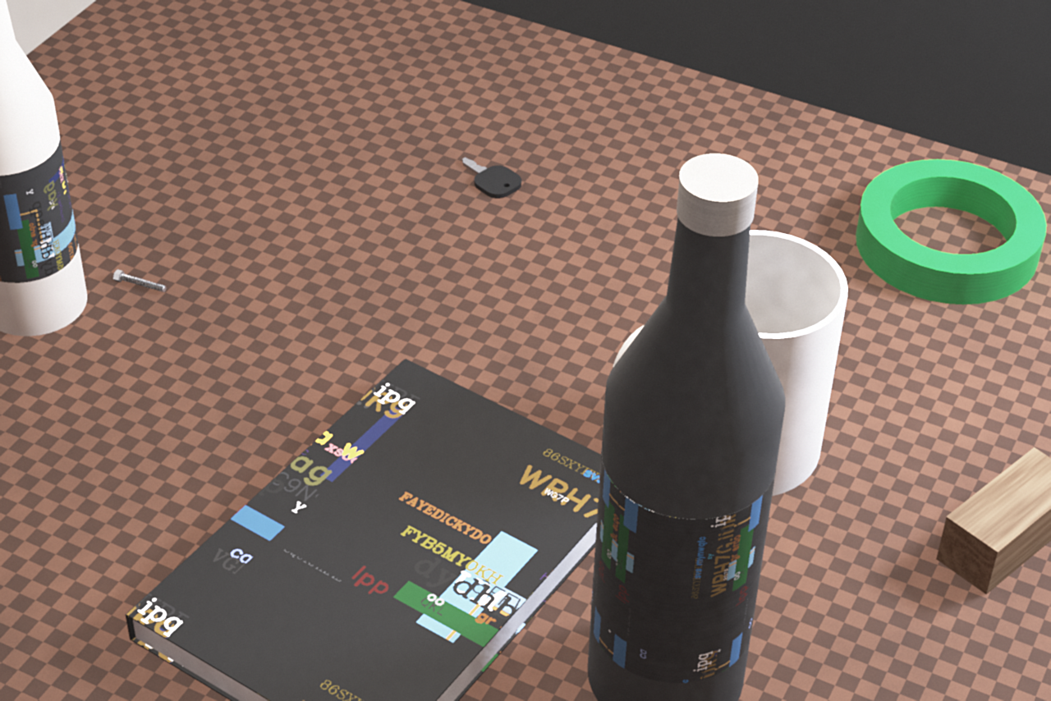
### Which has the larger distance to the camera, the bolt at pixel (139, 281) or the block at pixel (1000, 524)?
bolt

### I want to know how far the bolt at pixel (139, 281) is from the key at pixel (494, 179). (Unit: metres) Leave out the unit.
0.23

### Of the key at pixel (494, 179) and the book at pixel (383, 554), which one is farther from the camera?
key

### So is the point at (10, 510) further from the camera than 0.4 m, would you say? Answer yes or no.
yes

